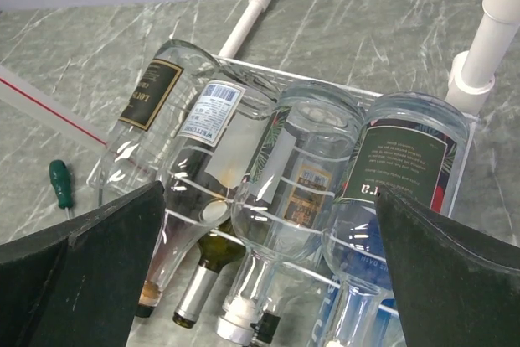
Horizontally, the dark green label at (399, 163) is offset from the gripper to the right.
Relative to the camera, the black gold-edged label at (145, 94) sits at a depth of 39.1 centimetres.
The along-axis distance from the fingertips to the dark green label at (399, 163) works out to 8.7 centimetres.
To grasp the black gold-edged label at (145, 94), the jaws have to slide left.
Right now, the white label at (215, 107) is 22.5 centimetres from the gripper tips.
